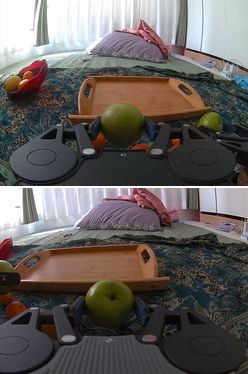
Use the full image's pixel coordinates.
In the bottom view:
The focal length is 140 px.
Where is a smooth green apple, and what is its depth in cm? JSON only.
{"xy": [109, 302], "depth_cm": 11.6}
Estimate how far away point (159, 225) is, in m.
0.88
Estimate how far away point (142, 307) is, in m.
0.10
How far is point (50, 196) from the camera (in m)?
1.59
